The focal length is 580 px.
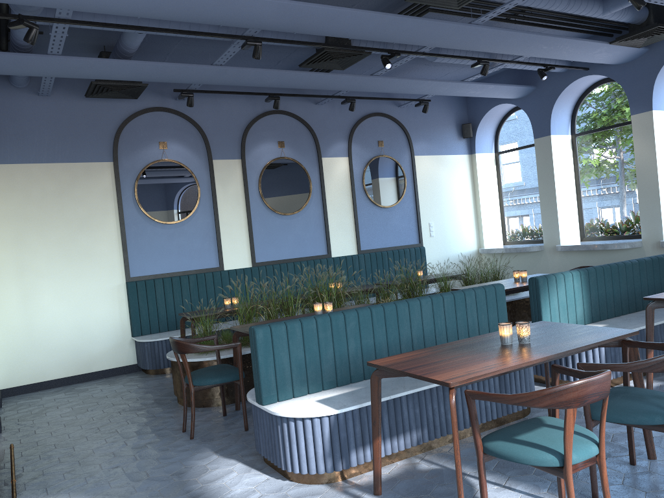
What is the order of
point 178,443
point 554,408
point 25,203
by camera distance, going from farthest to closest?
1. point 25,203
2. point 178,443
3. point 554,408

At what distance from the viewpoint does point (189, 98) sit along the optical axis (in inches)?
282

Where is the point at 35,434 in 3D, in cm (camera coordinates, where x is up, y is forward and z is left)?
(-163, 505, 261)

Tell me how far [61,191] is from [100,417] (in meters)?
3.00

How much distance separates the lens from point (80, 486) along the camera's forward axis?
12.4 feet

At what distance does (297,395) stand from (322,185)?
535 centimetres

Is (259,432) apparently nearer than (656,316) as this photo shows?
Yes

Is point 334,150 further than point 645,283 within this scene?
Yes

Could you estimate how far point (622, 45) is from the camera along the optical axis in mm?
6997

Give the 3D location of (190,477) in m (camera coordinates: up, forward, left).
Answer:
(-1.49, 3.74, 0.92)

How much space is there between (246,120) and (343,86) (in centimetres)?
159

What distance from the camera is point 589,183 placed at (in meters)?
8.86

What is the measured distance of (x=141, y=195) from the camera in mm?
7412

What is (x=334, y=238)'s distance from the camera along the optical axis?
883 cm

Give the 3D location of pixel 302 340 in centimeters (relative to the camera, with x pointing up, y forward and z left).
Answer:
(-60, 377, 19)

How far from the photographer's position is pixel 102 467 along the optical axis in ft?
13.4

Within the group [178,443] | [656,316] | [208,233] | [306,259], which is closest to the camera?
[178,443]

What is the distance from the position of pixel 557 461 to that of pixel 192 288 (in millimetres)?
5937

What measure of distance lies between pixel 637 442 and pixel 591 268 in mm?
2029

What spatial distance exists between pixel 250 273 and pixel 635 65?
19.2ft

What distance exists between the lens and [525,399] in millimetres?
2408

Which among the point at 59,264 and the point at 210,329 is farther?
the point at 59,264

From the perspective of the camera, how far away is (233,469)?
3.81m
